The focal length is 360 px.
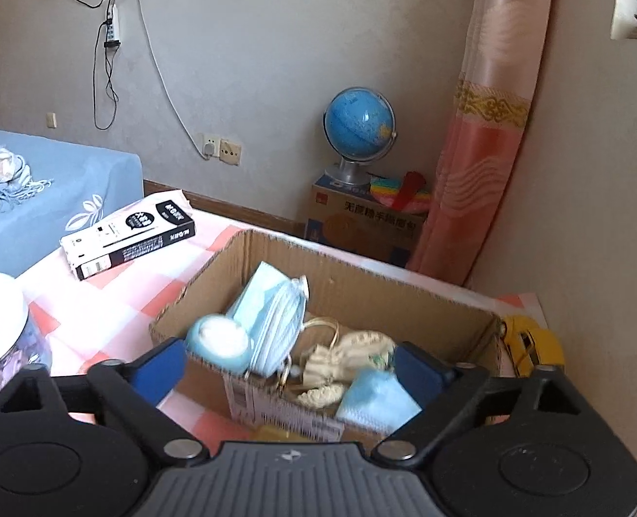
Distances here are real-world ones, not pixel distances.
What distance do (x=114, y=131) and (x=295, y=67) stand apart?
0.921 m

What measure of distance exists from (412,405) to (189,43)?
135.9cm

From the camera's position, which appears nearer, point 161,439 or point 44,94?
point 161,439

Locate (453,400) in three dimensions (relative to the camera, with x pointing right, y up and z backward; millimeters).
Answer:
(31, -32, -75)

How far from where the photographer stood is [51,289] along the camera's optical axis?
0.994 ft

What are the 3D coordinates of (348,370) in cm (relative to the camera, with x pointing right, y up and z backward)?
(2.1, -7.7, -24.5)

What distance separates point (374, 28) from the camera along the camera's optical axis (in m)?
0.940

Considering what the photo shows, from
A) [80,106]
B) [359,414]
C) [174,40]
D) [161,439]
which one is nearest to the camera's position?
[161,439]

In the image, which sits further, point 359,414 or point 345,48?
point 345,48

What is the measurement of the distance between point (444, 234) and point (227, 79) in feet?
3.001

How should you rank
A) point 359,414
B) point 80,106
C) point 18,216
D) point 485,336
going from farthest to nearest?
point 80,106 → point 18,216 → point 485,336 → point 359,414

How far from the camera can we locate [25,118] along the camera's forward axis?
4.972ft

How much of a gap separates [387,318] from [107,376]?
25.1 centimetres

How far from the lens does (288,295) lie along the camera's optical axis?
27.9cm

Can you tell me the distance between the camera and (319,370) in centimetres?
24.7

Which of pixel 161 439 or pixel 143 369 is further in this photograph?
pixel 143 369

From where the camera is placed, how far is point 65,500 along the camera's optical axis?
1.33 inches

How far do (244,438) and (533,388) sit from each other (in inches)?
8.17

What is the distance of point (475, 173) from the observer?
69.0 centimetres

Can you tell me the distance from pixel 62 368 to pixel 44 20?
6.491ft

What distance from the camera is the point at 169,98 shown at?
49.03 inches

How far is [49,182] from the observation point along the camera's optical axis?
24.79 inches

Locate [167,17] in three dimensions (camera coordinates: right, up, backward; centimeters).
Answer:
(-55.0, 91.4, -106.0)
